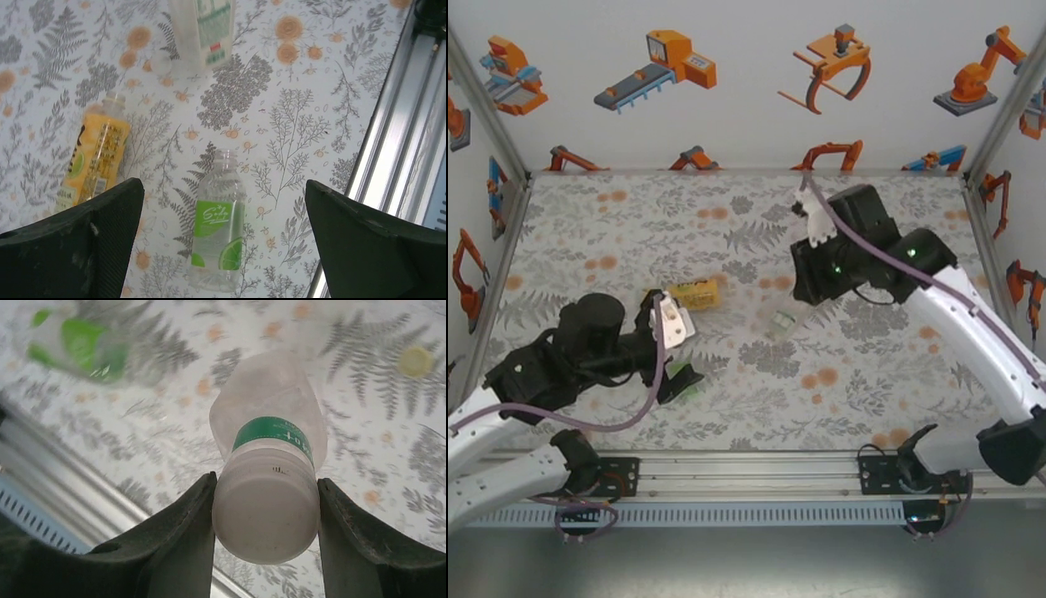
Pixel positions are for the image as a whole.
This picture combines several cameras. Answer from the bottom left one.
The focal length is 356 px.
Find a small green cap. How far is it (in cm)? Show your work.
Position in the image: (416, 360)
Endpoints: (401, 353), (430, 371)
Size in pixels = sqrt((430 - 401)**2 + (371 - 353)**2) = 34 px
Actual size ~ 3.3 cm
Distance = focal length * actual size / size in pixels = 356 * 3.3 / 34 = 34.6 cm
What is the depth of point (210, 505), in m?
0.123
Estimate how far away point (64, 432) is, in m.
0.429
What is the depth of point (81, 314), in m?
0.400
